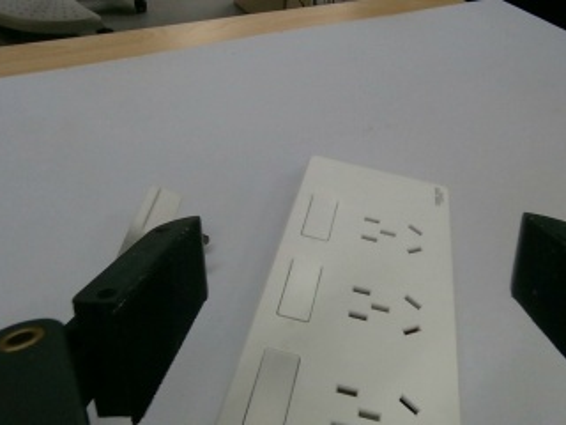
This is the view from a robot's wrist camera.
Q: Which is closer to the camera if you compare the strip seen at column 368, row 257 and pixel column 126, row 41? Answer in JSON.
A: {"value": "strip seen at column 368, row 257"}
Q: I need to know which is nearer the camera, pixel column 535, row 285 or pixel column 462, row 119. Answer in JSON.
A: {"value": "pixel column 535, row 285"}
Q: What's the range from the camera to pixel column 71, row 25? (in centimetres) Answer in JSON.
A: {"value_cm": 153.0}
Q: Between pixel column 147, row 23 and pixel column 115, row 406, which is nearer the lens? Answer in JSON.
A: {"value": "pixel column 115, row 406"}
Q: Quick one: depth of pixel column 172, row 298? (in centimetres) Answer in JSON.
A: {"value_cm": 8.5}
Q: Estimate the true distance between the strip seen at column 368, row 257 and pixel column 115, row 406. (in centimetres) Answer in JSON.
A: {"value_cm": 13.2}
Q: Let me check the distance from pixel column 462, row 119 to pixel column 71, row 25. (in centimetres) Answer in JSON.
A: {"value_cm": 166.4}
